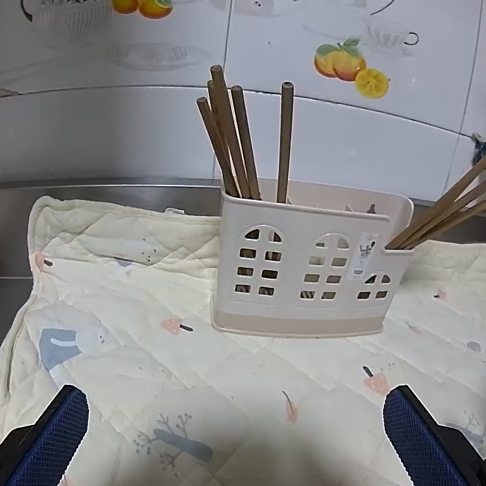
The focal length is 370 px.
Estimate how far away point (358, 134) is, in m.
0.406
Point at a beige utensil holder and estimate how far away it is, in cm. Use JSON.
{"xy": [303, 267], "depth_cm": 32.7}
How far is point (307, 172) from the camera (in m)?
0.428
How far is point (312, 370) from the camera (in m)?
0.336
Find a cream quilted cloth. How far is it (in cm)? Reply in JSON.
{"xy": [237, 483], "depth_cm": 23.4}
